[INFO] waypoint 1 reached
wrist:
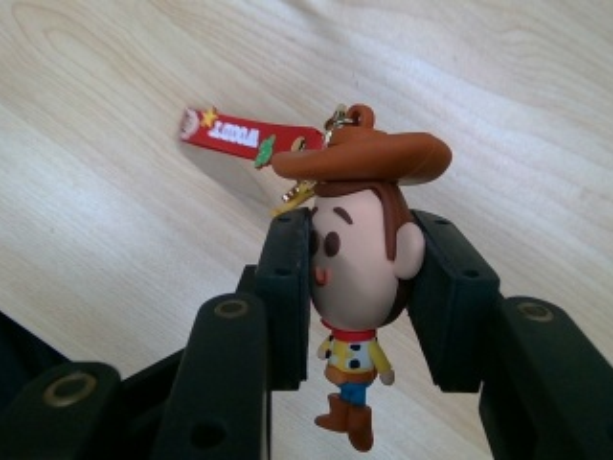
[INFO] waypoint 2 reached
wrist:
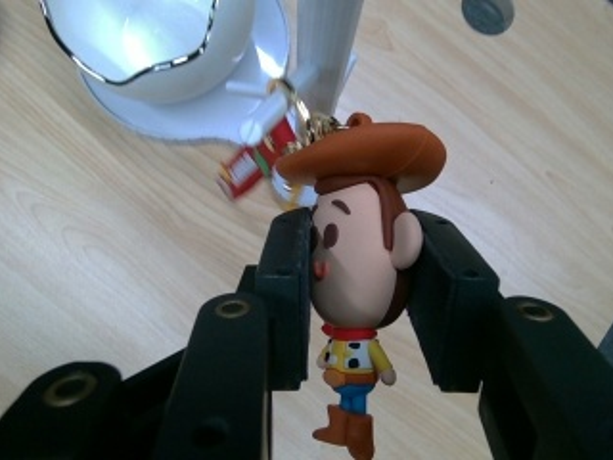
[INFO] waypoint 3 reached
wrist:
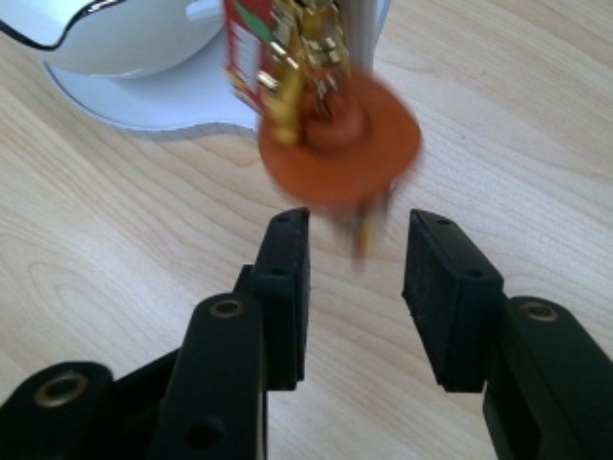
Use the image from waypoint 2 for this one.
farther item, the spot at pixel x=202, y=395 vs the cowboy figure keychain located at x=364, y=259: cowboy figure keychain located at x=364, y=259
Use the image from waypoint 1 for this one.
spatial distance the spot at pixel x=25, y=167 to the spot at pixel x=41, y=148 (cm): 1.3
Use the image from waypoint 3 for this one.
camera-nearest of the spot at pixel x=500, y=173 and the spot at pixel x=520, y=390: spot at pixel x=520, y=390
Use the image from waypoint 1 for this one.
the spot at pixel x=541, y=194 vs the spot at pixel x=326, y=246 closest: spot at pixel x=326, y=246
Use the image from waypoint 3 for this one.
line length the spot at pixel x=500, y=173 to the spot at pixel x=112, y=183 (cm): 22.0
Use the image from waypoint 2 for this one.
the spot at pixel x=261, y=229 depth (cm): 33.2
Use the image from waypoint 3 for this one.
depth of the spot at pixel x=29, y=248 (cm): 24.5
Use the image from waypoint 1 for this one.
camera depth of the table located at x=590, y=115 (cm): 22.3
